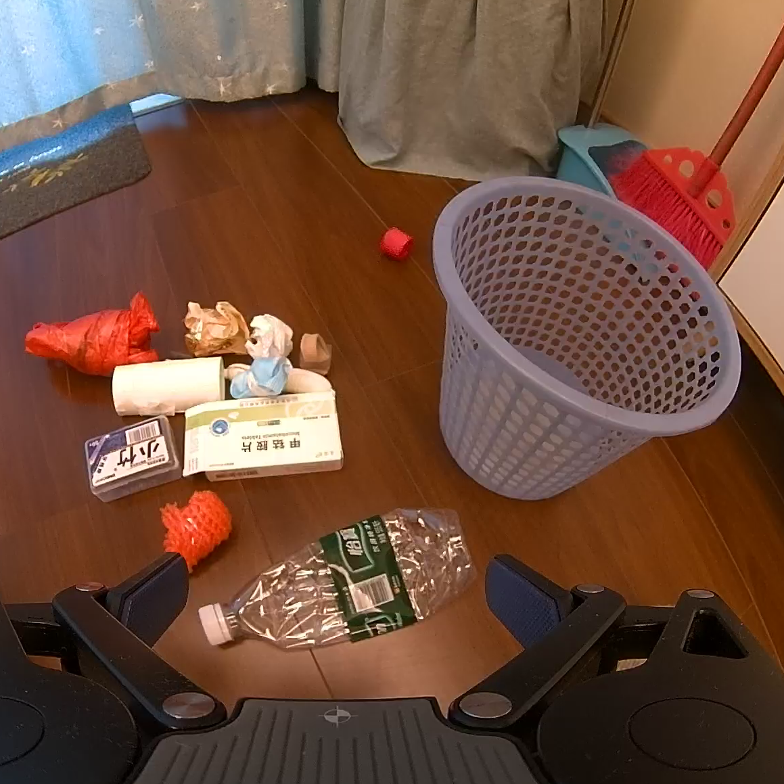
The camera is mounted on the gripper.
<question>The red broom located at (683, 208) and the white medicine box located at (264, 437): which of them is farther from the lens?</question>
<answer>red broom</answer>
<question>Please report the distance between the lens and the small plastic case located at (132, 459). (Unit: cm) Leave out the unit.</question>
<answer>43.9</answer>
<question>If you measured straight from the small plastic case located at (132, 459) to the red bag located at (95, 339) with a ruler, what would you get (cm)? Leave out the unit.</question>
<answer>14.0</answer>
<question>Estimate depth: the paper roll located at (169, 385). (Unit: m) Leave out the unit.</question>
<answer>0.480</answer>
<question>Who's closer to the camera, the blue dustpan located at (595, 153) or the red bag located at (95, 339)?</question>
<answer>red bag</answer>
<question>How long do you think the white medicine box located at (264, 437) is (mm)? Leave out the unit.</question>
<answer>145</answer>
